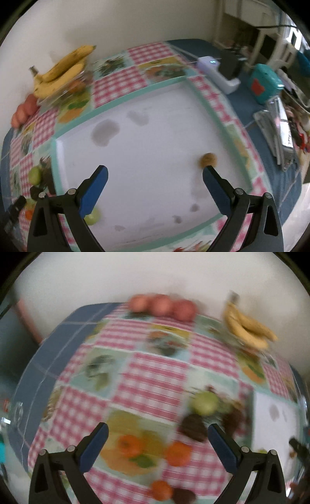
farther from camera (the surface at (146, 376) vs the surface at (192, 329)) ... the surface at (192, 329)
which farther the surface at (102, 320) vs the green fruit near (206, 403) ... the surface at (102, 320)
the surface at (130, 337) depth ... 274 millimeters
distance from camera to the surface at (132, 367) ... 238 millimeters
